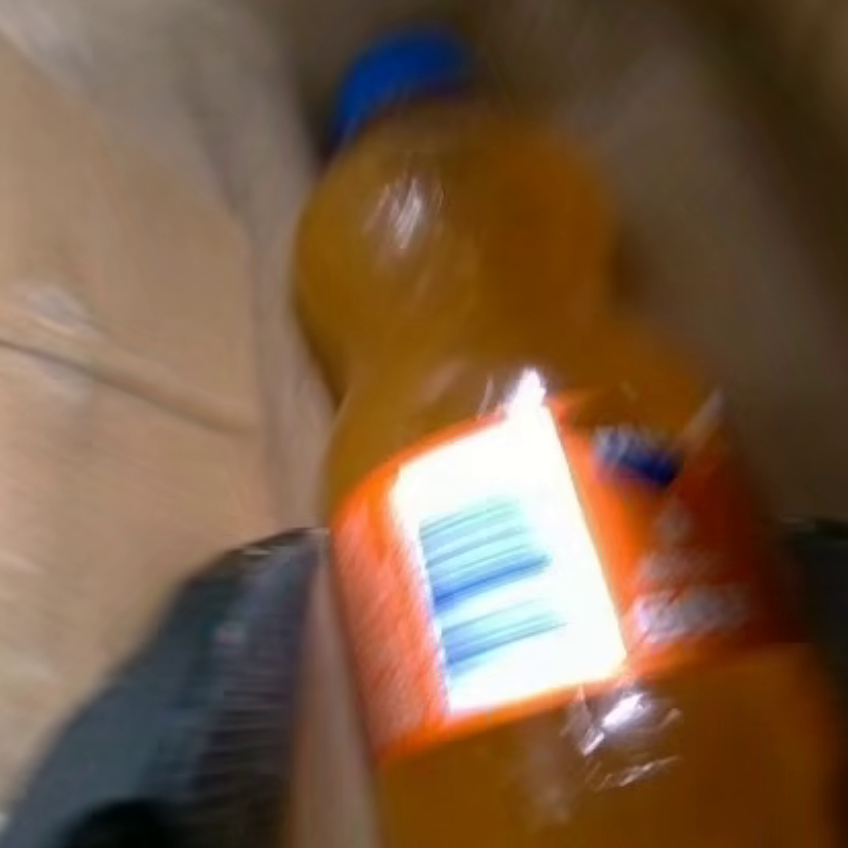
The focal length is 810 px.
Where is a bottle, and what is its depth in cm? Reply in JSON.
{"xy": [598, 703], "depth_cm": 8.0}
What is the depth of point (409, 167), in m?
0.116
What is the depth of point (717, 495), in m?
0.091
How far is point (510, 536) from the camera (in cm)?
8.6
